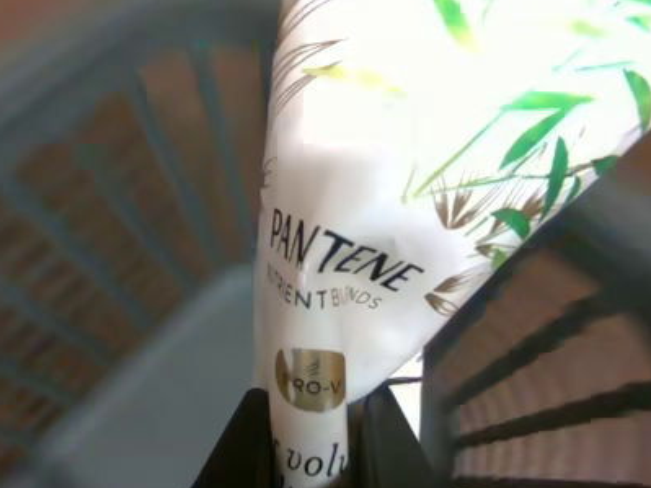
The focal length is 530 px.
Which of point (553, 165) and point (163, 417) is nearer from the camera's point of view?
point (553, 165)

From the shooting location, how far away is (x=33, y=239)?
0.853 feet

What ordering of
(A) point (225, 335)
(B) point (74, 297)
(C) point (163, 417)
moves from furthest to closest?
(A) point (225, 335) > (C) point (163, 417) > (B) point (74, 297)

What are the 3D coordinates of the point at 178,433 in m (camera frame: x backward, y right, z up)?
(-0.386, -0.108, -0.138)

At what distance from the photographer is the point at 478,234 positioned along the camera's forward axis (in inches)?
3.03

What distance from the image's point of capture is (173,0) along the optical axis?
245 millimetres

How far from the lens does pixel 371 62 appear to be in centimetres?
7.2

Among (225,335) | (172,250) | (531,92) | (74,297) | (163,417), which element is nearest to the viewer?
(531,92)

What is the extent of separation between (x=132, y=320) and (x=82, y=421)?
86mm

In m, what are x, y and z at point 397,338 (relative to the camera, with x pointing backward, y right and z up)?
(-0.079, 0.010, -0.014)

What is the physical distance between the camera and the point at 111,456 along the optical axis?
14.88 inches

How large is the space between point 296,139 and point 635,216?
0.571 ft

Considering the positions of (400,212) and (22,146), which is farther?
(22,146)

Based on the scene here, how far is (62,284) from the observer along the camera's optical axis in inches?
11.67

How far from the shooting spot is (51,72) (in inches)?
8.62

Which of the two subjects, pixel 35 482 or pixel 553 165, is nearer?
pixel 553 165

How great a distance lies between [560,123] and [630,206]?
0.500 ft

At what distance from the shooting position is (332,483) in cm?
6.4

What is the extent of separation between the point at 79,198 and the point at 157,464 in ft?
0.69

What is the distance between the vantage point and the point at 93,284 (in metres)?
0.32

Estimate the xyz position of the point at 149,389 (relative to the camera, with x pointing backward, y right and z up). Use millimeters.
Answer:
(-397, -133, -109)

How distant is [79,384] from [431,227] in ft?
1.19

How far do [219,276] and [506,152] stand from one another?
0.37 metres
